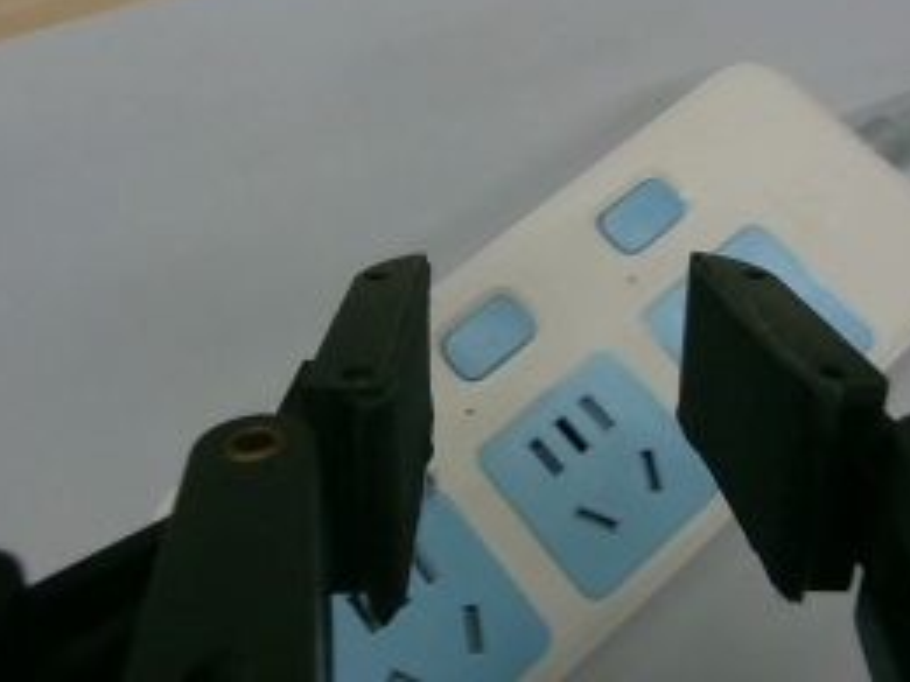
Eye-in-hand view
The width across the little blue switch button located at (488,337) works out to 11 millimetres.
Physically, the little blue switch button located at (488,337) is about 17 millimetres in length.
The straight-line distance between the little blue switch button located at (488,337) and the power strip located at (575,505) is 36 millimetres.
